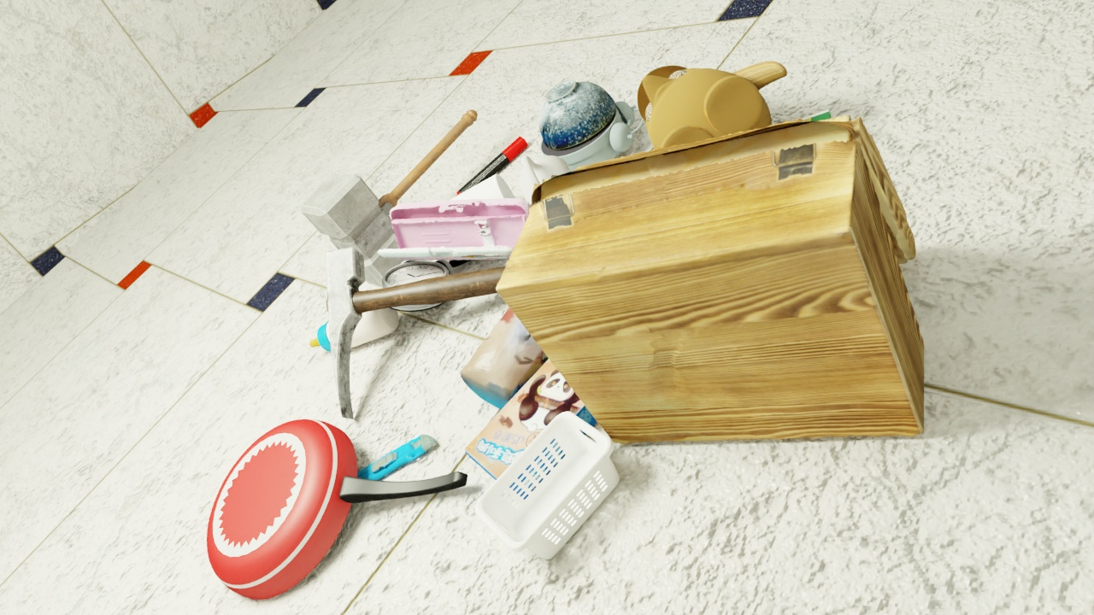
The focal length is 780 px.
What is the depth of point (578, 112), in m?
1.065
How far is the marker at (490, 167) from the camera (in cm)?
126.5
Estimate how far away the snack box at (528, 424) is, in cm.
79.8
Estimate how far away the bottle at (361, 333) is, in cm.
110.9
